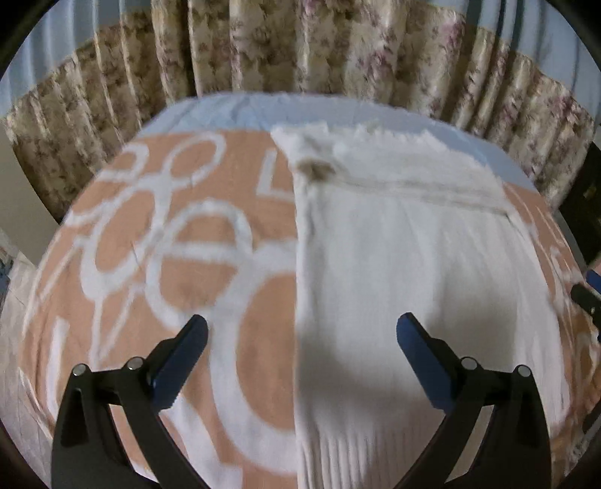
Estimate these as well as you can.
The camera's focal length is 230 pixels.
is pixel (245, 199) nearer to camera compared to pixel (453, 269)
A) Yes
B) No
B) No
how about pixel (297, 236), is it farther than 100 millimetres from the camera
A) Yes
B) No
A) Yes
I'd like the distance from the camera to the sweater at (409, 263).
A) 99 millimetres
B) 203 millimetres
B) 203 millimetres
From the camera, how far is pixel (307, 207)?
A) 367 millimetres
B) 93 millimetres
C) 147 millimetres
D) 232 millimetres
D) 232 millimetres
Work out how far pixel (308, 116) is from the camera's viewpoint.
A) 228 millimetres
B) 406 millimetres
B) 406 millimetres
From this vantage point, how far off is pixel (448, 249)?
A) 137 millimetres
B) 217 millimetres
B) 217 millimetres
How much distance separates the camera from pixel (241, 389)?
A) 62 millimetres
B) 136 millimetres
B) 136 millimetres
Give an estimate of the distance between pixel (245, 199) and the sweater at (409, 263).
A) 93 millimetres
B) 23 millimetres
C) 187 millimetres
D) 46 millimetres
C) 187 millimetres
